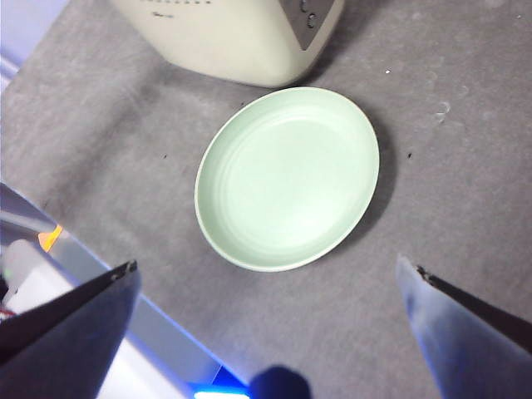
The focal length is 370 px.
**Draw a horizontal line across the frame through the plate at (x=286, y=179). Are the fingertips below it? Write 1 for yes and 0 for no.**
1.

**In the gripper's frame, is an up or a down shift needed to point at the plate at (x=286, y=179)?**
For pointing at the plate at (x=286, y=179), the required vertical shift in the gripper frame is down.

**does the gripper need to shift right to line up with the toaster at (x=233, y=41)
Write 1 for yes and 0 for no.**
0

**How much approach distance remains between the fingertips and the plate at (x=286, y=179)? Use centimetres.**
It's 25.6 centimetres.

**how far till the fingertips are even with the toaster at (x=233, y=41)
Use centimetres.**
28.5 centimetres forward.

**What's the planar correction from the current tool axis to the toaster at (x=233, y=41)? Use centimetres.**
Move the gripper 3.8 centimetres to the left and 8.2 centimetres up.

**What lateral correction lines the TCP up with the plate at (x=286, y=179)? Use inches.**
Around 0.6 inches to the right.

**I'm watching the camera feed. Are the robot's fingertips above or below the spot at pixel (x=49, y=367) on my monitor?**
In the photo, the robot's fingertips are above the spot at pixel (x=49, y=367).

